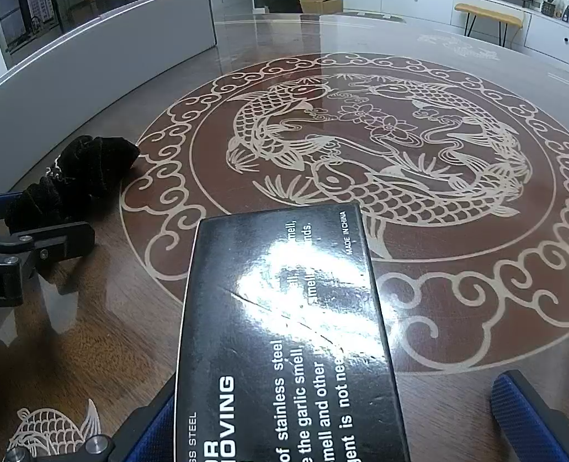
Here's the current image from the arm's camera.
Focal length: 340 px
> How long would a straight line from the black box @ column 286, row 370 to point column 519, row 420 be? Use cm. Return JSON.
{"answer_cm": 7.2}
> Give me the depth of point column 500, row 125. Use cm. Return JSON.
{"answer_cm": 21.7}
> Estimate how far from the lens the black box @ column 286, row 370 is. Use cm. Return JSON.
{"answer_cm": 8.9}
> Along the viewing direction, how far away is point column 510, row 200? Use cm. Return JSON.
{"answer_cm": 16.1}
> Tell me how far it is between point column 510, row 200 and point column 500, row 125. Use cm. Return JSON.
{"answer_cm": 9.5}
